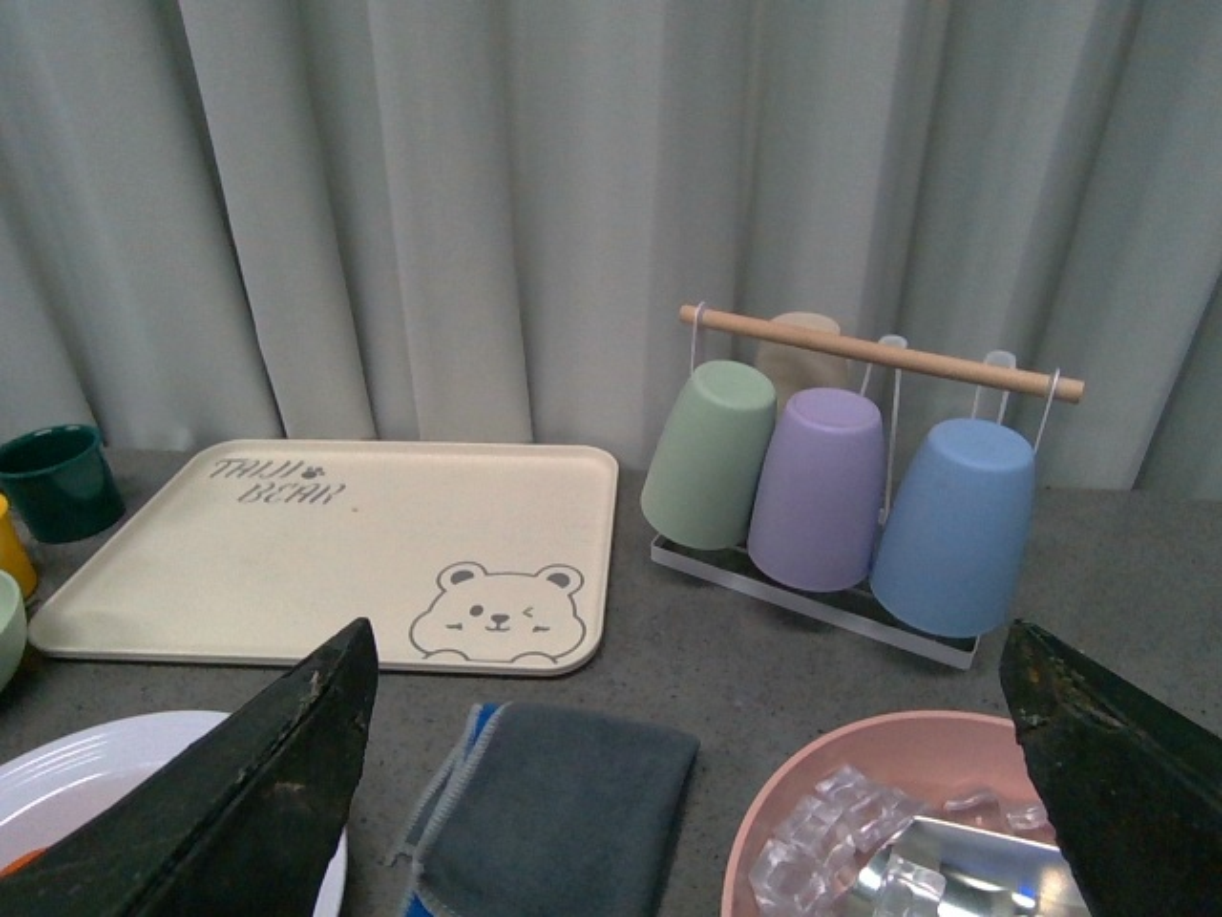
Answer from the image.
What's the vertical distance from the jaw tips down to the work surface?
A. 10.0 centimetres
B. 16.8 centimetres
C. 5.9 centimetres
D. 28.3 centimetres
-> D.
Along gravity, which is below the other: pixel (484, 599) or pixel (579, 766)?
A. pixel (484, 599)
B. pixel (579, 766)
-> A.
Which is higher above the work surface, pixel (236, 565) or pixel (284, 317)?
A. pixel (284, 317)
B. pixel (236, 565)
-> A.
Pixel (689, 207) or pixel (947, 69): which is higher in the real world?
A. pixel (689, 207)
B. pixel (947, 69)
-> B.
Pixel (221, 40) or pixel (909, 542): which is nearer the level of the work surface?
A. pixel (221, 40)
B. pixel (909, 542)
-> B.
